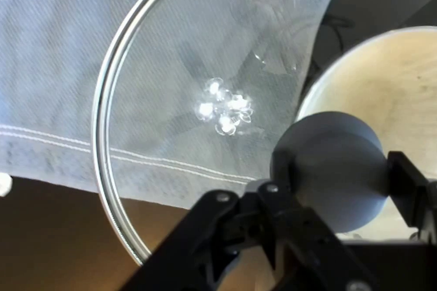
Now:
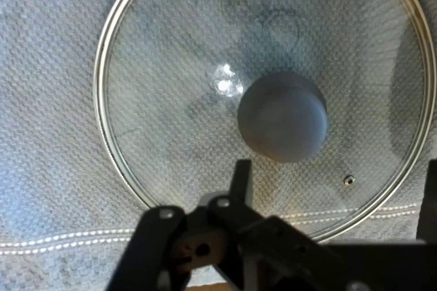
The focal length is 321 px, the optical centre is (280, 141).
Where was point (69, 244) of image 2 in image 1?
[18, 134]
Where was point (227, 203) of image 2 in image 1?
on the gripper
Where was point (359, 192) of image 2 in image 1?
[222, 159]
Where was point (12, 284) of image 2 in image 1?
out of view
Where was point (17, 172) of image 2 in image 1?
out of view
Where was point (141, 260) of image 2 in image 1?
on the gripper
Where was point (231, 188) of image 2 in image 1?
on the gripper
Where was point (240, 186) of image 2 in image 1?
on the gripper
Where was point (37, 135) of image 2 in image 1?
[17, 56]
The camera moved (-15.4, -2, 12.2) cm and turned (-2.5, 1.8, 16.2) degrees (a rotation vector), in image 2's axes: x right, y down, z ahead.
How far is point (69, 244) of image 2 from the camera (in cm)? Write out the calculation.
Match in image 1: (18, 134)
Lens distortion: small
With the camera's turn undone = (18, 134) rotated by (2.5, -1.8, -16.2) degrees = (8, 196)
Parallax in x = 8 - 69 = -61 px
Pixels from centre = 8 - 280 = -272 px
Depth = (focal length × move right - pixels from centre × move ahead) / parallax = (321 × (-15.4) - (-272) × 12.2) / (-61) = (-4943.4 - (-3318.4)) / (-61) = -1625 / (-61) = 26.6 cm
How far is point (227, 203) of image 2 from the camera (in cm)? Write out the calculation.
Match in image 1: it moves with the camera, so can't triangulate
Depth ≈ 11.4 cm
